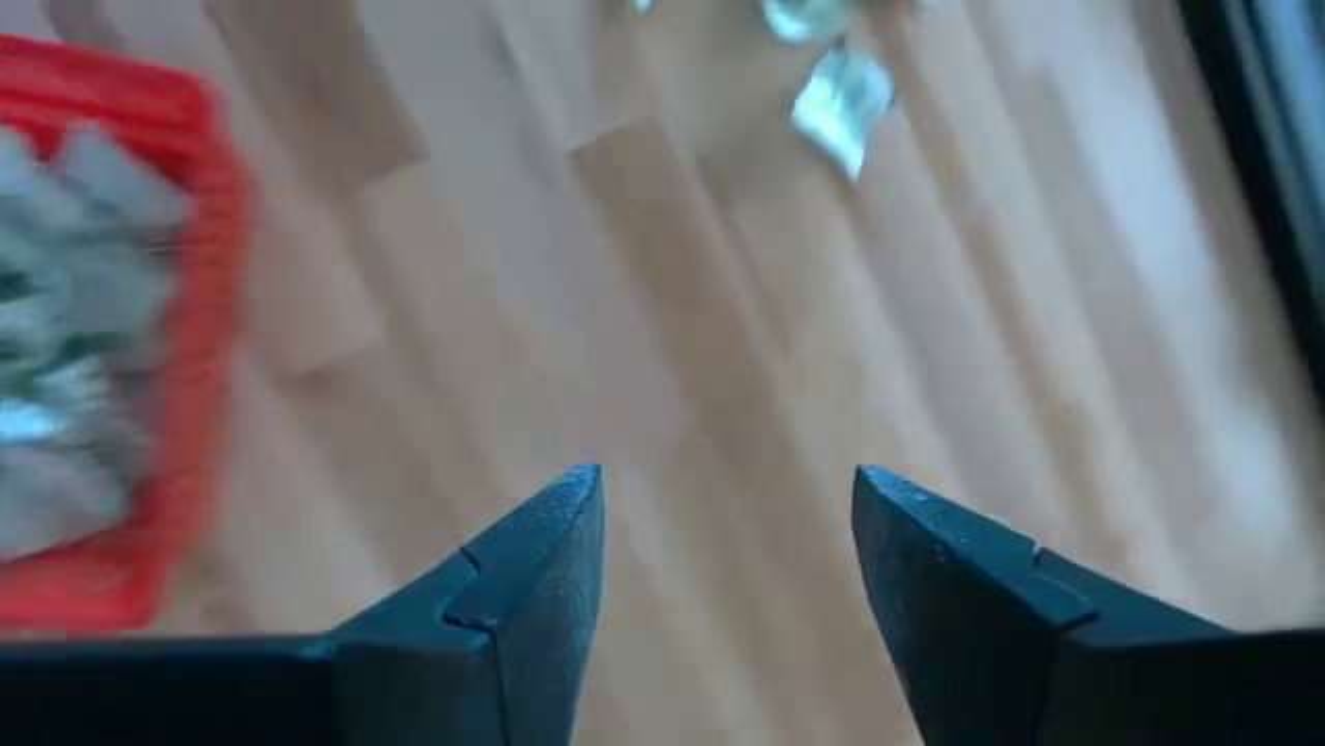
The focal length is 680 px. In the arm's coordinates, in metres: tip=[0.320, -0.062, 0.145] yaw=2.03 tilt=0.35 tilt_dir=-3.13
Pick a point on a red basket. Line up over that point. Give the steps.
Red basket: pixel (85, 587)
Where the gripper would land: (635, 406)
Gap right in the picture ≈ -0.166 m
Gap up in the picture ≈ -0.047 m
Picture right, in the arm's axes = (cos(yaw), sin(yaw)) = (cos(2.03), sin(2.03)) = (-0.443, 0.896)
Picture up, in the arm's axes = (-sin(yaw), cos(yaw)) = (-0.896, -0.443)
Move = gap right × picture right + gap up × picture up = -0.166 × (-0.443, 0.896) + (-0.047) × (-0.896, -0.443) = (0.116, -0.128) m
Goal = tip + move = (0.320, -0.062) + (0.116, -0.128) = (0.436, -0.190) m
Length of the move = √(0.116² + (-0.128)²) = 0.173 m
Lined up already (within 0.02 m)? 0.173 ≥ 0.02, so no
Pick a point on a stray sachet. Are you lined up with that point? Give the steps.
Stray sachet: pixel (849, 92)
Where the gripper would land: (635, 406)
Gap right in the picture ≈ 0.085 m
Gap up in the picture ≈ 0.125 m
Picture right, in the arm's axes = (cos(yaw), sin(yaw)) = (cos(2.03), sin(2.03)) = (-0.443, 0.896)
Picture up, in the arm's axes = (-sin(yaw), cos(yaw)) = (-0.896, -0.443)
Move = gap right × picture right + gap up × picture up = 0.085 × (-0.443, 0.896) + 0.125 × (-0.896, -0.443) = (-0.150, 0.021) m
Goal = tip + move = (0.320, -0.062) + (-0.150, 0.021) = (0.170, -0.041) m
Length of the move = √((-0.150)² + 0.021²) = 0.151 m
Lined up (within 0.02 m)? 0.151 ≥ 0.02, so no
